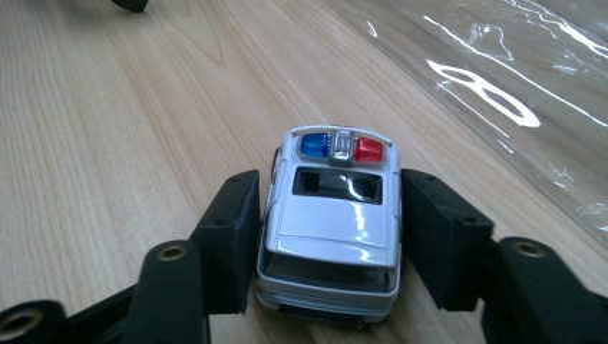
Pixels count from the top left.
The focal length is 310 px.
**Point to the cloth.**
cloth not found

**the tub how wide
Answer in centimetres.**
tub not visible

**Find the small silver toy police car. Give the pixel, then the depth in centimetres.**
<330, 221>, 7.5 cm

